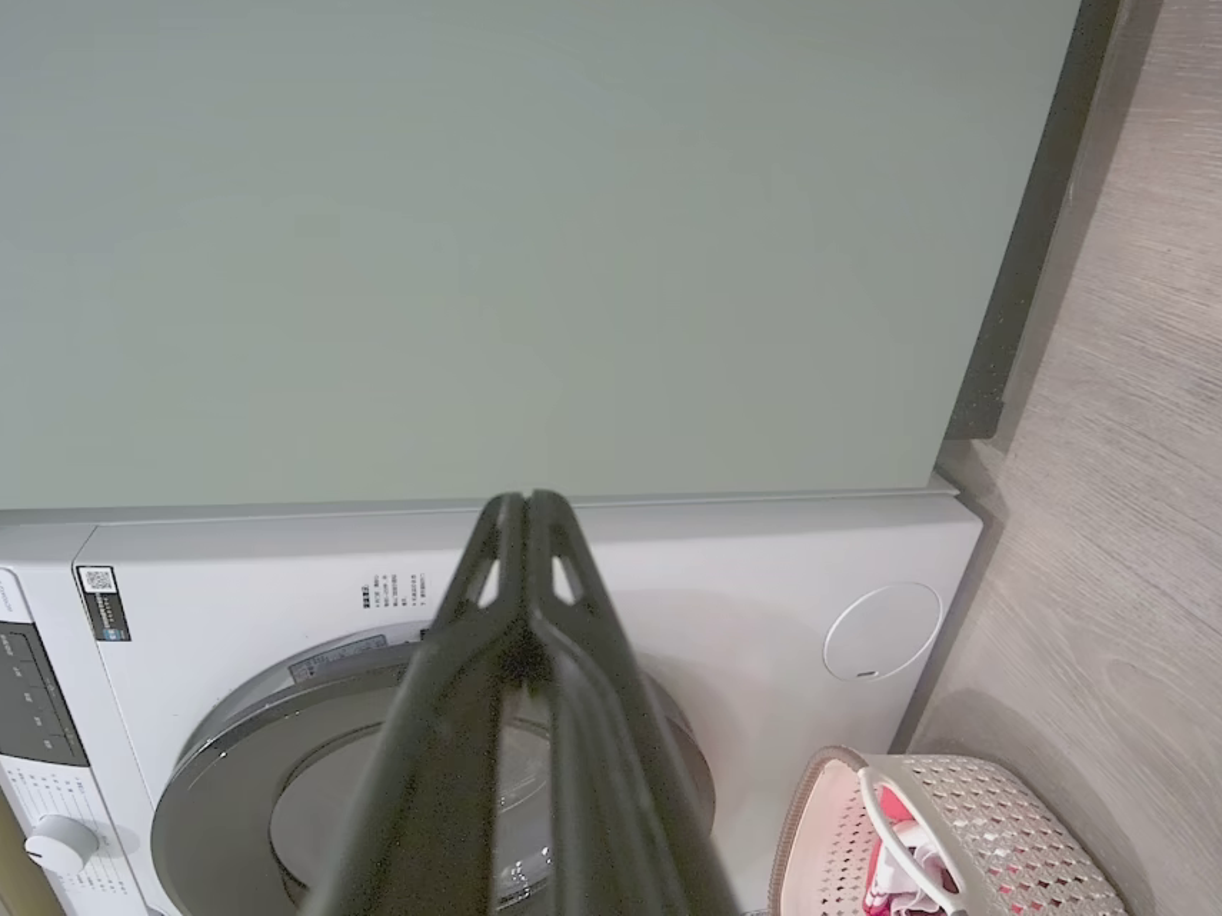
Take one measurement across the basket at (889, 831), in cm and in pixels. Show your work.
Physical span ≈ 23.9 cm
Edges: (783, 831), (1068, 831)
Span in pixels = 1068 - 783 = 285 px
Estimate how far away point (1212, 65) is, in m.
0.427
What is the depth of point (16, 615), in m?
0.509
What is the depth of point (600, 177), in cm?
43.6
